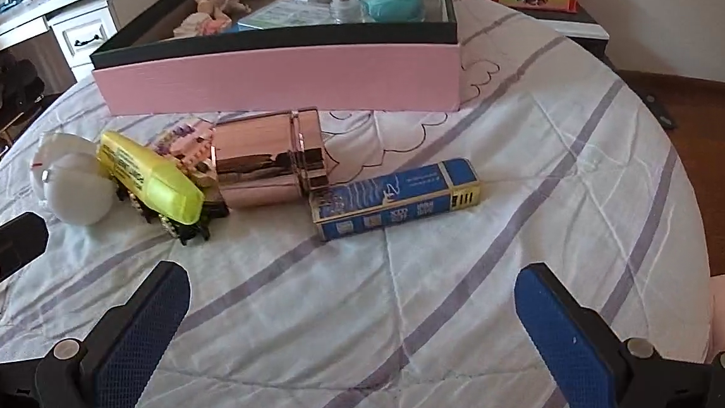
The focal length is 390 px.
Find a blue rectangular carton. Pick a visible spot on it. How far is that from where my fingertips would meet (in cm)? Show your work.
Where the fingertips would meet: pixel (352, 263), depth ≈ 12.9 cm
Blue rectangular carton: pixel (407, 195), depth ≈ 17.5 cm
Ahead = object depth − fingertip depth = 17.5 − 12.9 = 4.6 cm
Right of the fingertips ≈ 2.5 cm
Down from the fingertips ≈ -1.8 cm
Total distance = √(ahead² + right² + down²) = √(4.6² + 2.5² + (-1.8)²) = 5.5 cm
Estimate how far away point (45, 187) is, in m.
0.169
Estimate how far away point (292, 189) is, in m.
0.183
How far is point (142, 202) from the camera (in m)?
0.195
